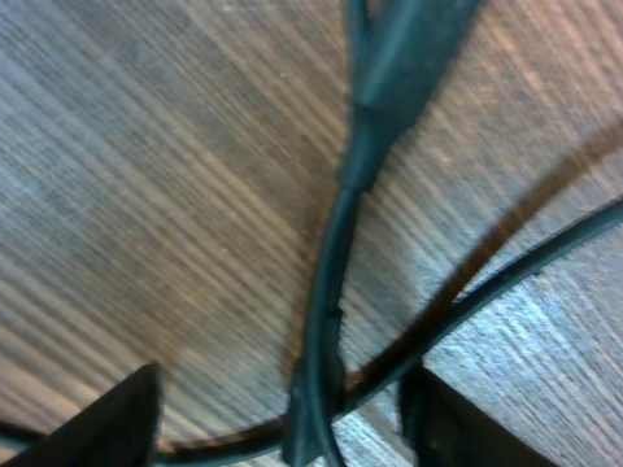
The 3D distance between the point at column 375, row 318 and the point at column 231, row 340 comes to 3.2 cm.
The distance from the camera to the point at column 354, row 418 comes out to 10.2 cm.
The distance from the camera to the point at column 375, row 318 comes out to 9.1 cm.
